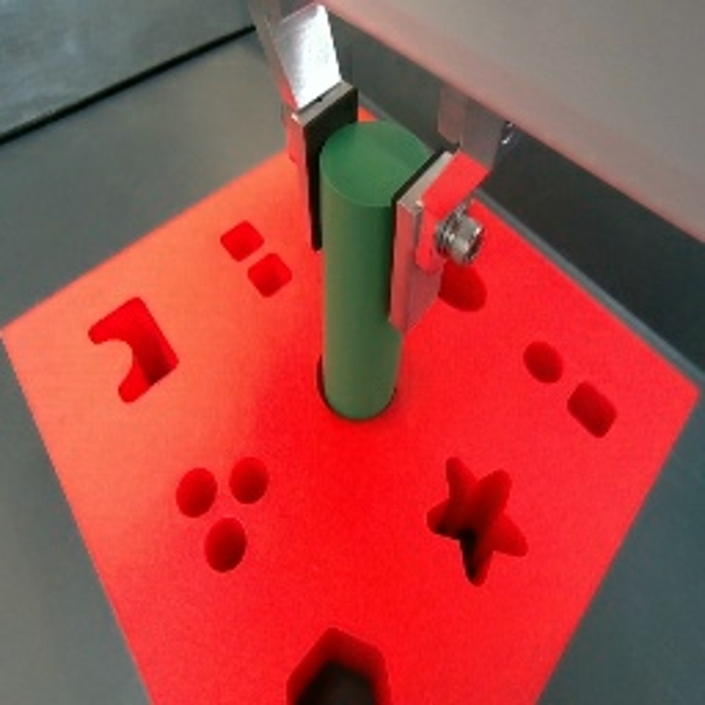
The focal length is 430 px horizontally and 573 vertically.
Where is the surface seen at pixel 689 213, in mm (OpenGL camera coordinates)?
(49, 15, -61)

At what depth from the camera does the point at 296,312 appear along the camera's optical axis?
205mm

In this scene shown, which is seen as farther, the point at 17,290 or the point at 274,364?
the point at 17,290

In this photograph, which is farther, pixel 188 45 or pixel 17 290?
pixel 188 45

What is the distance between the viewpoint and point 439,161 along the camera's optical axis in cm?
11.8

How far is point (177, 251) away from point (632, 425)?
0.222 m

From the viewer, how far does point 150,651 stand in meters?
0.138

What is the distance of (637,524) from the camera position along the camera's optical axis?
0.217 m

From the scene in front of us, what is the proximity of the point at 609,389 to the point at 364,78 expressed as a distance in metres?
0.278

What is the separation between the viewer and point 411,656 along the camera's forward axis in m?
0.141

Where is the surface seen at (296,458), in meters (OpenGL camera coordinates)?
(-0.019, -0.032, -0.171)

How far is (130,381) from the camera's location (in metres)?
0.189

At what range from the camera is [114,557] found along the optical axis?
0.493 ft

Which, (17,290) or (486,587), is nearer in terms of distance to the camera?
(486,587)

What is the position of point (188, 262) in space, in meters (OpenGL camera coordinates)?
(-0.079, 0.034, -0.217)

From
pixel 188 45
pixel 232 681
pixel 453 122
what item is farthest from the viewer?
pixel 188 45

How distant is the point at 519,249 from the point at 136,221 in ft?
0.817

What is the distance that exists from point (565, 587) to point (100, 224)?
1.027ft

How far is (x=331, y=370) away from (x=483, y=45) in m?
0.111

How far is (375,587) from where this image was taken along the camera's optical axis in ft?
0.493

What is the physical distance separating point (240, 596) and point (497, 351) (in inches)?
5.30

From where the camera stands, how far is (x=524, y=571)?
0.155 metres

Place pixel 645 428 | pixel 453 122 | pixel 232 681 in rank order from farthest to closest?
pixel 645 428
pixel 232 681
pixel 453 122
